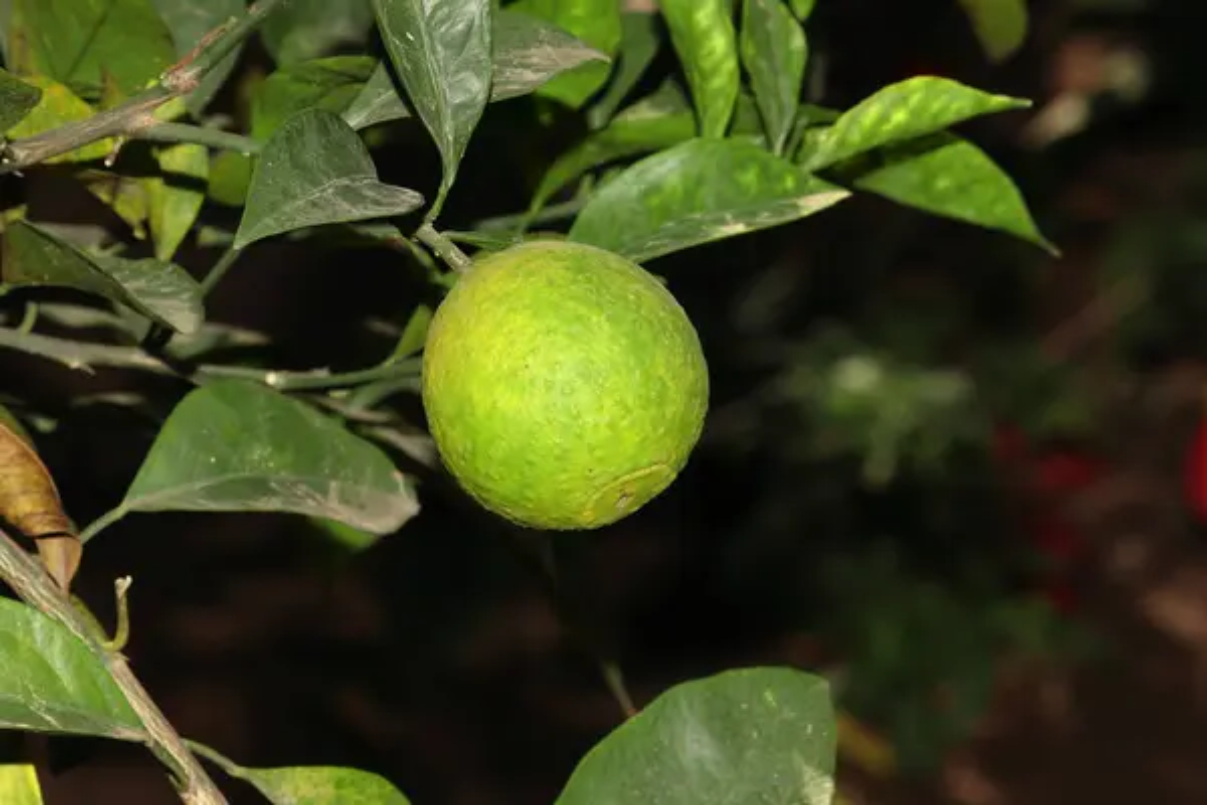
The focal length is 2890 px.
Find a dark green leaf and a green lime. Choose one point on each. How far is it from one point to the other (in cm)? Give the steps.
Dark green leaf: at (268, 461), depth ≈ 66.4 cm
Green lime: at (562, 385), depth ≈ 57.6 cm
Offset in the image plane ≈ 7.1 cm
Depth offset = 66.4 − 57.6 = 8.8 cm
Distance = √(offset in the image plane² + depth offset²) = √(7.1² + 8.8²) = 11.3 cm
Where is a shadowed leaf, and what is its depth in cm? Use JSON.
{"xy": [699, 198], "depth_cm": 64.6}
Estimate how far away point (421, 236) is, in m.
0.608
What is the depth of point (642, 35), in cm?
71.8
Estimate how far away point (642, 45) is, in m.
0.715
